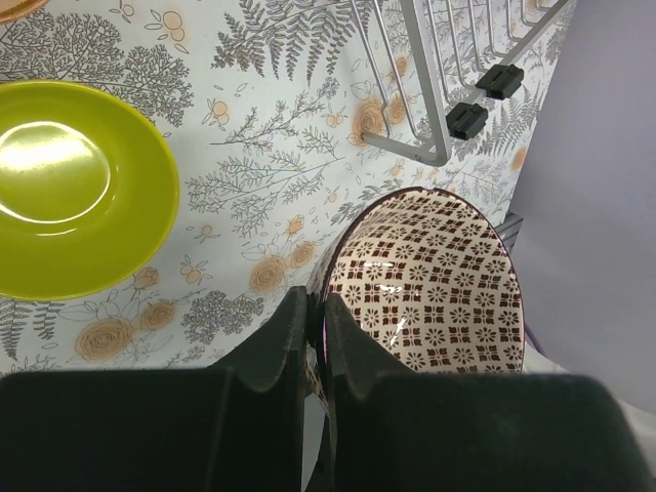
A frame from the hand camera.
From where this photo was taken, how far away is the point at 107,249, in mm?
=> about 240 millimetres
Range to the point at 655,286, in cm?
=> about 60.7 centimetres
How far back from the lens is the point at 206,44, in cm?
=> about 25.1 centimetres
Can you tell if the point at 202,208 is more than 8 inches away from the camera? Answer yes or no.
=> yes
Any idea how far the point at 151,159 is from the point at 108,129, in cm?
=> about 2.8 centimetres
